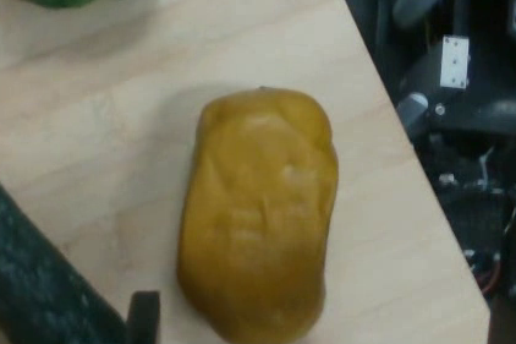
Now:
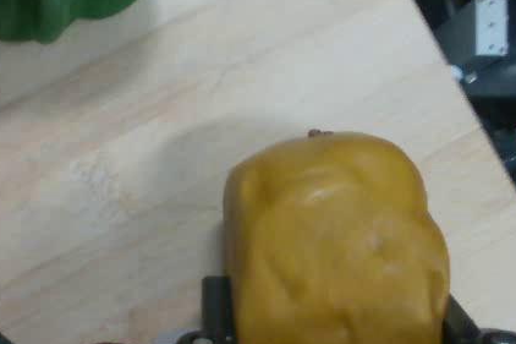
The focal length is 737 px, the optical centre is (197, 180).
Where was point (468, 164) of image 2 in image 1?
[379, 129]
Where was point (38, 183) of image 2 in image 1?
[59, 111]
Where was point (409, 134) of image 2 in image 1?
[336, 103]
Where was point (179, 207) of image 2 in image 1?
[161, 140]
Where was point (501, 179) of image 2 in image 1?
[402, 140]
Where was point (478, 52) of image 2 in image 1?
[442, 83]
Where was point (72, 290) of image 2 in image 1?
[76, 192]
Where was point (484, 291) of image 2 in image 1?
[382, 224]
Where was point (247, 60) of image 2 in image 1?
[222, 38]
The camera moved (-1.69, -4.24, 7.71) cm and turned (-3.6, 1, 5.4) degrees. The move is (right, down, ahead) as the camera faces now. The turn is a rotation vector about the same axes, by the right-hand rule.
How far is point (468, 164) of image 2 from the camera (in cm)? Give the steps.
Same point in image 1: (379, 129)
Lens distortion: small
With the camera's turn undone = (379, 129) rotated by (3.6, -1, -5.4) degrees = (359, 66)
Disparity in x = 359 - 468 = -109 px
Pixels from centre = 359 - 197 = 162 px
Depth = (focal length × move right - pixels from centre × move ahead) / disparity = (737 × (-1.69) - 162 × 7.71) / (-109) = (-1245.53 - 1249.02) / (-109) = -2494.55 / (-109) = 22.9 cm
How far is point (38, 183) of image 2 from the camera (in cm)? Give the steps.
Same point in image 1: (59, 111)
Lens distortion: small
With the camera's turn undone = (59, 111) rotated by (3.6, -1, -5.4) degrees = (36, 78)
Disparity in y = 78 - 183 = -105 px
Pixels from centre = 78 - 180 = -102 px
Depth = (focal length × move down - pixels from centre × move ahead) / disparity = (737 × (-4.24) - (-102) × 7.71) / (-105) = (-3124.88 - (-786.42)) / (-105) = -2338.46 / (-105) = 22.3 cm
